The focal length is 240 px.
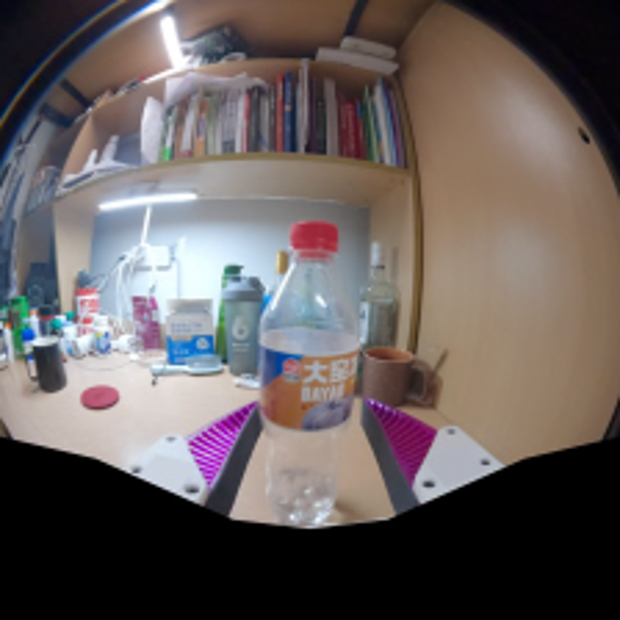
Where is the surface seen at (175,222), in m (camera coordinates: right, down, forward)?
(-0.496, -0.313, 0.742)

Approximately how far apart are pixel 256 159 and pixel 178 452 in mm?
491

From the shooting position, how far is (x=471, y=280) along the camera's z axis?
1.061ft

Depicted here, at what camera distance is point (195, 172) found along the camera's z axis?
0.434 metres

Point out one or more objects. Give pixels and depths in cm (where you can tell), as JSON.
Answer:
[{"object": "brown cup", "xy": [388, 375], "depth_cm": 40.8}, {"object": "grey jug-like container", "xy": [242, 319], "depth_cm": 51.0}, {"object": "wooden shelf", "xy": [264, 172], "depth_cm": 47.6}, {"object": "clear plastic water bottle", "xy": [311, 388]}, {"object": "smaller clear bottle", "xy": [377, 300]}, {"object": "pale bench", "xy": [112, 444]}]

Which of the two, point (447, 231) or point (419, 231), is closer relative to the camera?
point (447, 231)

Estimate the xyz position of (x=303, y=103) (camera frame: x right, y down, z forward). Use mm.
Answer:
(-19, -453, 386)

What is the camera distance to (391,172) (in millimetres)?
439

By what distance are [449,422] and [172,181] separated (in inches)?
30.77

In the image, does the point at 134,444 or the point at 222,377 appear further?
the point at 222,377

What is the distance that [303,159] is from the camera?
1.363 feet

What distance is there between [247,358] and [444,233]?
0.488 metres

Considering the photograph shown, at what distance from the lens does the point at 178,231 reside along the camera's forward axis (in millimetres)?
748

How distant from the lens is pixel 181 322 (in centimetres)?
53.4

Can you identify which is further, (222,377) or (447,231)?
(222,377)

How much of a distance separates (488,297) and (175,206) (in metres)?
0.958

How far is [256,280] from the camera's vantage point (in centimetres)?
52.9

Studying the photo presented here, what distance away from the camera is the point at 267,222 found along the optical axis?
78.1 centimetres
